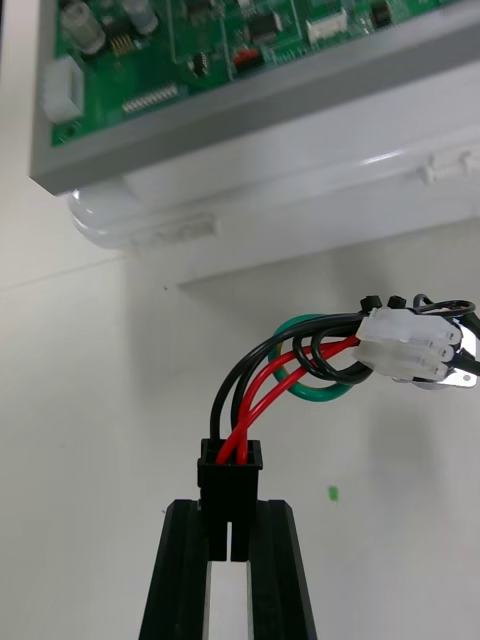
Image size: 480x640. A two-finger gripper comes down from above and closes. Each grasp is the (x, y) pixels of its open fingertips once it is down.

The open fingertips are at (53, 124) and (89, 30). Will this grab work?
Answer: No

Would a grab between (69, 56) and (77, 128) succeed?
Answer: No

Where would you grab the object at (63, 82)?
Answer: [[32, 104], [105, 82]]

